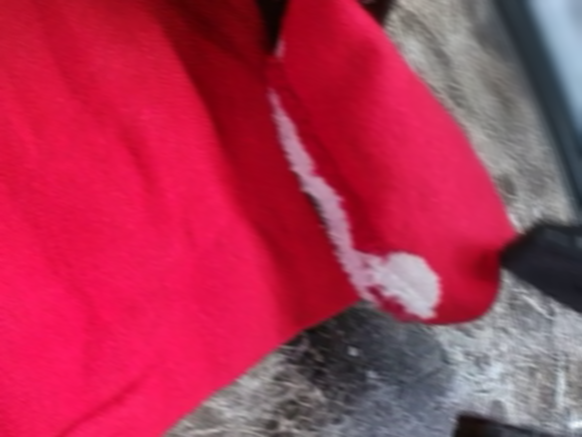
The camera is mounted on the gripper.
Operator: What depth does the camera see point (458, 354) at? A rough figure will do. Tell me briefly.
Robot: Estimated at 5 in.
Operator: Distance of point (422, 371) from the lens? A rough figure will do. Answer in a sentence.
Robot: I'd say 5 in.
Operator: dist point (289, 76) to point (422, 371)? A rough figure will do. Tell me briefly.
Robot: approx 3 in
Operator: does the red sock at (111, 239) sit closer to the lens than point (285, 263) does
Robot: yes
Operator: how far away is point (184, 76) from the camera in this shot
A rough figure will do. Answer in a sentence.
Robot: The camera is 3 in from point (184, 76).
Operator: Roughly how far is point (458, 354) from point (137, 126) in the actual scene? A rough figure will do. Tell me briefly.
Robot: 4 in or so.
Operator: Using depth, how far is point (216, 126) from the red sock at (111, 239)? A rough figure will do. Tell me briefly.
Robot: About 1 in, straight-line.
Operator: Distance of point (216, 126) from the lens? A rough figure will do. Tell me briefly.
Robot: Approximately 3 in.
